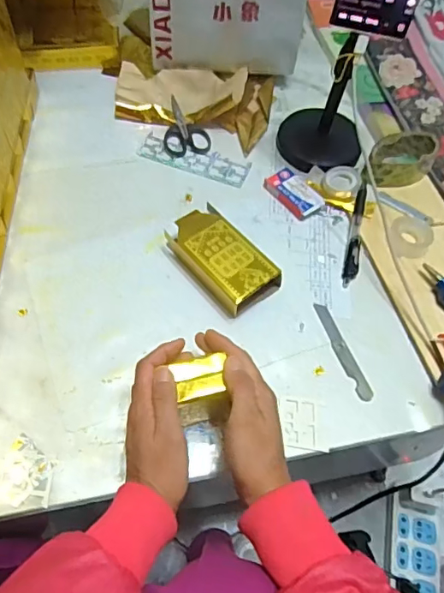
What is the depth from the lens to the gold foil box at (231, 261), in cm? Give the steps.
Opposite edges: (183, 215), (261, 299)
Real size parallel to the image plane ≈ 12.9 cm
Size in pixels = √((261 − 183)² + (299 − 215)²) = 115 px
Focal length ≈ 510 px
Depth = focal length × real size / size in pixels = 510 × 12.9 / 115 = 57.2 cm
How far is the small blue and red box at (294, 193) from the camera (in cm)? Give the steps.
Opposite edges: (273, 173), (314, 213)
Real size parallel to the image plane ≈ 7.2 cm
Size in pixels = √((314 − 273)² + (213 − 173)²) = 57 px
Depth = focal length × real size / size in pixels = 510 × 7.2 / 57 = 64.4 cm
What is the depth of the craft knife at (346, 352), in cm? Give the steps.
Opposite edges: (316, 303), (369, 401)
Real size parallel to the image plane ≈ 11.7 cm
Size in pixels = √((369 − 316)² + (401 − 303)²) = 111 px
Depth = focal length × real size / size in pixels = 510 × 11.7 / 111 = 53.8 cm
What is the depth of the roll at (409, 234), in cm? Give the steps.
Opposite edges: (390, 237), (434, 237)
Real size parallel to the image plane ≈ 5.1 cm
Size in pixels = 434 − 390 = 44 px
Depth = focal length × real size / size in pixels = 510 × 5.1 / 44 = 59.1 cm
